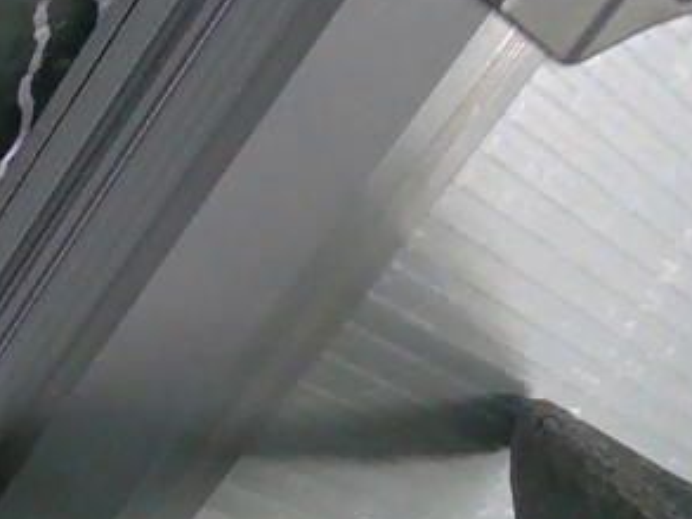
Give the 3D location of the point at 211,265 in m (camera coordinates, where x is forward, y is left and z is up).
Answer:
(0.119, 0.016, -0.001)

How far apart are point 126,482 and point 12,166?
10.1 cm

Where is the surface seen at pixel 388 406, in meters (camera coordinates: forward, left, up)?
(0.136, -0.005, -0.020)

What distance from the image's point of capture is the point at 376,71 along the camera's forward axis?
4.46 inches

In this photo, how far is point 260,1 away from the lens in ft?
0.41

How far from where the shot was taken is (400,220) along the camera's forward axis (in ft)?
0.40

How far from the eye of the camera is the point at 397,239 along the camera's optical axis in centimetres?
12.2

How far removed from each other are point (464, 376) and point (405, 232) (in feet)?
0.09

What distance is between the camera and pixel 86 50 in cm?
19.5

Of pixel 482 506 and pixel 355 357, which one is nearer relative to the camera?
pixel 355 357

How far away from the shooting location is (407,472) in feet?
0.47

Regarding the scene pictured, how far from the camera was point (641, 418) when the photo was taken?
0.517 feet

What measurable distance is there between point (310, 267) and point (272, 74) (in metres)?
0.02

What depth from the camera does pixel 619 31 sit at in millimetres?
117

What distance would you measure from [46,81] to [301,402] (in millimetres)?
105

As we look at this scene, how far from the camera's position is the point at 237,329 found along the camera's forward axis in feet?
0.40

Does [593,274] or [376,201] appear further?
[593,274]

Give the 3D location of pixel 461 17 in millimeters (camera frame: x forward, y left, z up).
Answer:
(111, -12, 26)

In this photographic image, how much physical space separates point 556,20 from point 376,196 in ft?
0.09

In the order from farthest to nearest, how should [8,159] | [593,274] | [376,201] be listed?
[8,159], [593,274], [376,201]

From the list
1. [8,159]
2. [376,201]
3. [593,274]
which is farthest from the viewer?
[8,159]

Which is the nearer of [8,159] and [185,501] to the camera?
[185,501]

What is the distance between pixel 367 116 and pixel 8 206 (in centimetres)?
9.9
